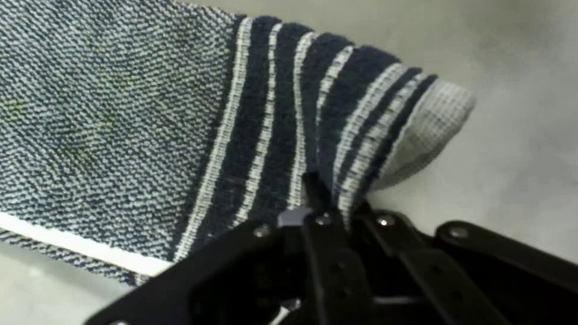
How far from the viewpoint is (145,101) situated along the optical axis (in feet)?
0.703

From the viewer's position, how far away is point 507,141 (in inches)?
10.63

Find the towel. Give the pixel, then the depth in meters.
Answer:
[79,85], 0.210 meters

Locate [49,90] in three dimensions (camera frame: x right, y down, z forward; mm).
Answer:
(-119, -36, 207)

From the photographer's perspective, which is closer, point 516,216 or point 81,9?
point 81,9

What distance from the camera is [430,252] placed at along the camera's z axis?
0.107m

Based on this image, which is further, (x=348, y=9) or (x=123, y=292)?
(x=348, y=9)

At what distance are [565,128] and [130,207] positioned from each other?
0.256 metres

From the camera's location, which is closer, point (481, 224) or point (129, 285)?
point (129, 285)

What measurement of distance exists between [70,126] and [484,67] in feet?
0.770

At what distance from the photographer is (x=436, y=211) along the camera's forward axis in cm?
25.9

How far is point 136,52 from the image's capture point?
0.215 meters

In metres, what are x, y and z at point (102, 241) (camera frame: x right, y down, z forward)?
(-0.091, 0.039, 0.208)

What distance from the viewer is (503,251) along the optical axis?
0.383 ft

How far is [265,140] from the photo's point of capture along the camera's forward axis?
20.9cm

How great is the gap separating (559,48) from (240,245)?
0.259 m

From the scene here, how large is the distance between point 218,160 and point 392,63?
0.095 meters

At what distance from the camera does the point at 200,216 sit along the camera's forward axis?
211 mm
